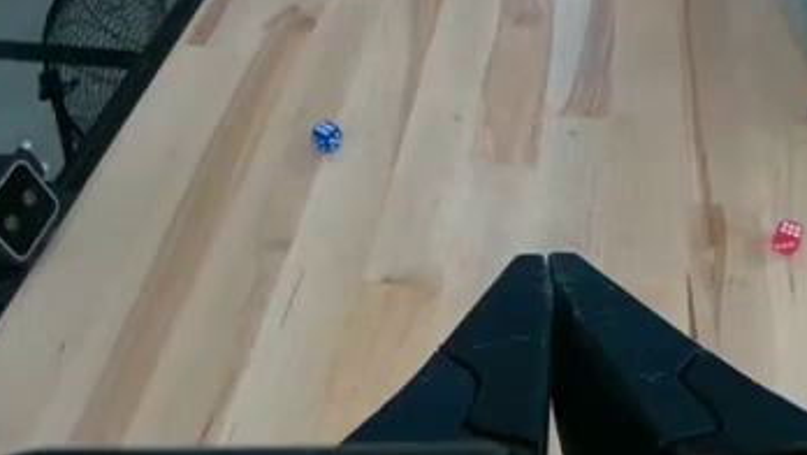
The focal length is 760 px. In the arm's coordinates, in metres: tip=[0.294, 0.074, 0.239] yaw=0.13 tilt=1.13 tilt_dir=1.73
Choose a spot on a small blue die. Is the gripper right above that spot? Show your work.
Small blue die: pixel (323, 133)
Spot straight below the gripper: below the image
Gap right in the image ≈ -0.128 m
Gap up in the image ≈ 0.284 m
Image right, in the arm's axes = (cos(yaw), sin(yaw)) = (cos(0.13), sin(0.13)) = (0.992, 0.130)
Image up, in the arm's axes = (-sin(yaw), cos(yaw)) = (-0.130, 0.992)
Move = gap right * image right + gap up * image up = -0.128 * (0.992, 0.130) + 0.284 * (-0.130, 0.992) = (-0.164, 0.265) m
New position = tip + move = (0.294, 0.074) + (-0.164, 0.265) = (0.130, 0.339) m
Length of the move = sqrt((-0.164)^2 + 0.265^2) = 0.312 m
Lined up (within 0.02 m)? 0.312 >= 0.02, so no
